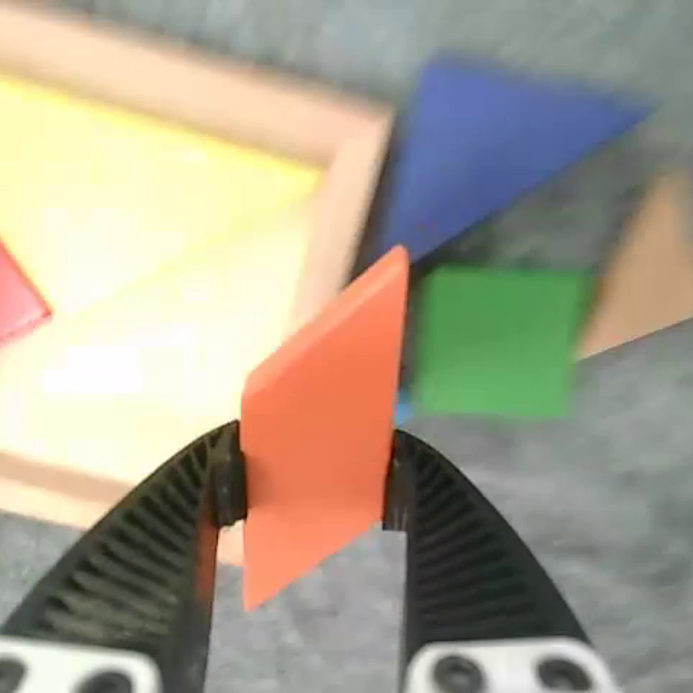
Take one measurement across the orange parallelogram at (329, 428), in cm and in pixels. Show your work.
Physical size ≈ 2.7 cm
Edges: (241, 419), (391, 435)
Size in pixels = √((391 − 241)² + (435 − 419)²) = 151 px
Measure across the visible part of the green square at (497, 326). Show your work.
Physical size ≈ 3.6 cm
Edges: (494, 414), (500, 270)
Size in pixels = √((500 − 494)² + (414 − 270)²) = 144 px
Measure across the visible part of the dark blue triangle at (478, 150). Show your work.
Physical size ≈ 3.6 cm
Edges: (425, 66), (512, 203)
Size in pixels = √((512 − 425)² + (203 − 66)²) = 162 px
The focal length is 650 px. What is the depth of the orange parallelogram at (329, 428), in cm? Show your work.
Distance = focal length × physical size ÷ size in pixels = 650 × 2.7 ÷ 151 = 11.6 cm
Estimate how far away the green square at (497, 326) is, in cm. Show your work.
Distance = focal length × physical size ÷ size in pixels = 650 × 3.6 ÷ 144 = 16.2 cm
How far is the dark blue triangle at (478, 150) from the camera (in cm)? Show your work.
Distance = focal length × physical size ÷ size in pixels = 650 × 3.6 ÷ 162 = 14.4 cm
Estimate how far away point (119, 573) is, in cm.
8.8
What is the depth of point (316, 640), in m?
0.21
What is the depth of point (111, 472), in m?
0.18
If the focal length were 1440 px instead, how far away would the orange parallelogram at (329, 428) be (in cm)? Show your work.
Distance = focal length × physical size ÷ size in pixels = 1440 × 2.7 ÷ 151 = 25.7 cm
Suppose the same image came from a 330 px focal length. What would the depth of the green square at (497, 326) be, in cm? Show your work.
Distance = focal length × physical size ÷ size in pixels = 330 × 3.6 ÷ 144 = 8.2 cm
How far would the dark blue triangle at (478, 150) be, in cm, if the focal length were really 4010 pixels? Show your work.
Distance = focal length × physical size ÷ size in pixels = 4010 × 3.6 ÷ 162 = 89.1 cm
